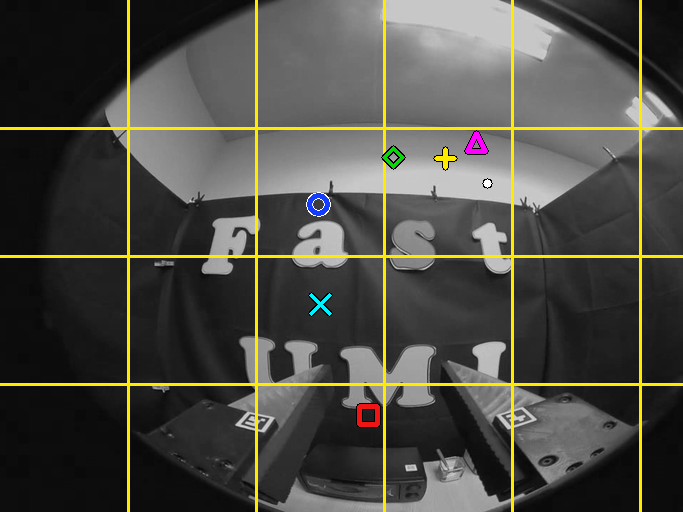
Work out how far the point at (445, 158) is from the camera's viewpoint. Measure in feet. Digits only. 4.5
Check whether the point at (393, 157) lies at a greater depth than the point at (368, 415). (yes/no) Yes.
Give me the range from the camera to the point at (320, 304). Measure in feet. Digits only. 2.6
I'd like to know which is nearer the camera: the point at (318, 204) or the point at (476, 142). point at (318, 204)
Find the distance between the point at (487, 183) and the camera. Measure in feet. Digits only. 4.2
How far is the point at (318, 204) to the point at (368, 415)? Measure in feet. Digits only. 3.2
